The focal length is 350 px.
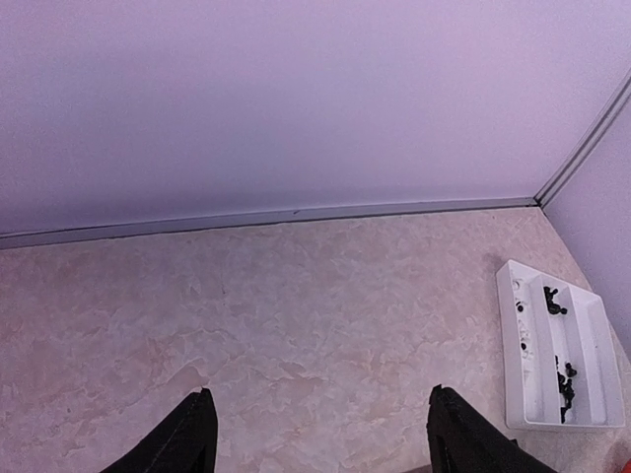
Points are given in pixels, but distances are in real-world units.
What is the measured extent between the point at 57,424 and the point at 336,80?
1.571ft

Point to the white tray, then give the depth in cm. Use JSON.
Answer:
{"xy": [557, 355], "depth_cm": 44.9}

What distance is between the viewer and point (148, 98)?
31.4 centimetres

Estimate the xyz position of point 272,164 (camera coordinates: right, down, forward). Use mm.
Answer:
(-57, -95, 445)

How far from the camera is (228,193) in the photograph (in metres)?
0.462

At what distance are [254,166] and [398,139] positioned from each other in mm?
206

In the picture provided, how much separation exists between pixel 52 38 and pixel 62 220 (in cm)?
26.0

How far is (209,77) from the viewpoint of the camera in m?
0.321

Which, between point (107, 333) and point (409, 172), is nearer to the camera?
point (107, 333)

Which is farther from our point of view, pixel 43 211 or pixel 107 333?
pixel 43 211

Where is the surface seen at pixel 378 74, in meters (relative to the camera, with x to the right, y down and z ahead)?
(0.072, -0.192, 0.377)

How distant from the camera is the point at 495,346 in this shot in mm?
436

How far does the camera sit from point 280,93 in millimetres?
363

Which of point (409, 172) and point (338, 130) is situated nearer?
point (338, 130)

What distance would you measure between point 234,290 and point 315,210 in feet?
0.631

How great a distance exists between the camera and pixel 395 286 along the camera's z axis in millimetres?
462

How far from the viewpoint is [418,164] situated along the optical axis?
53.1cm

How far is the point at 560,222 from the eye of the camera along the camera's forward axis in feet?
2.365
